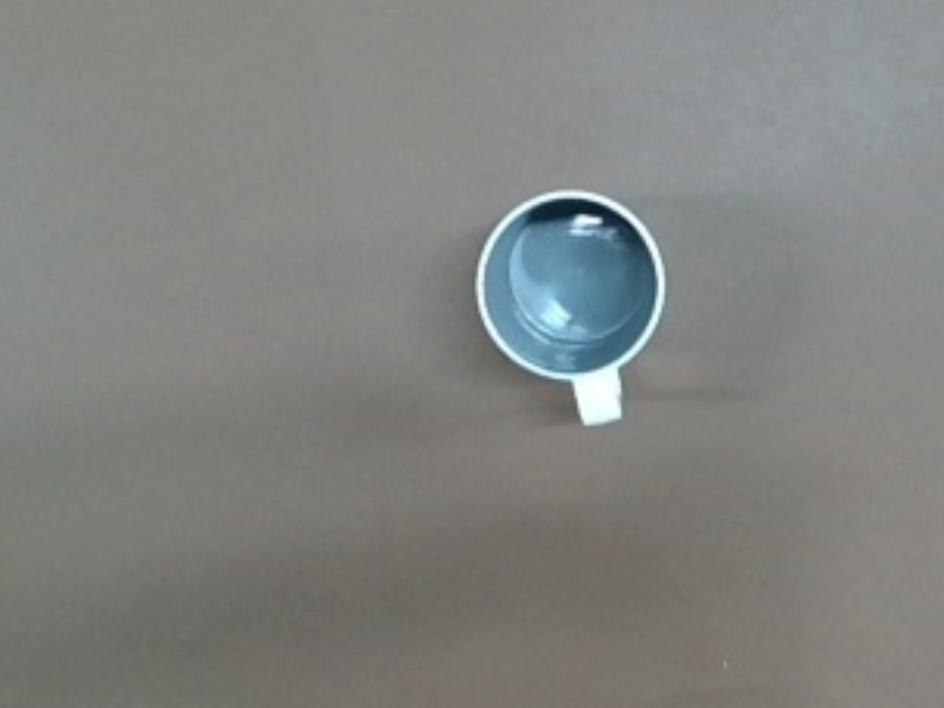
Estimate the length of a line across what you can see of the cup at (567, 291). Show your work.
Actual span ≈ 9.3 cm
Endpoints: (535, 373), (604, 200)
Span in pixels = √((604 - 535)² + (373 - 200)²) = 186 px
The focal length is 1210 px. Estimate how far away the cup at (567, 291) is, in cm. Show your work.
Distance from the camera = focal length · actual span / span in pixels = 1210 · 9.3 / 186 = 60.5 cm
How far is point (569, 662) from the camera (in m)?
0.648
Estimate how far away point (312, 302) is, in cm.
62.2
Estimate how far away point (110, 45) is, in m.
0.604
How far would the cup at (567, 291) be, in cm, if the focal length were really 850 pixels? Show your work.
Distance from the camera = focal length · actual span / span in pixels = 850 · 9.3 / 186 = 42.5 cm
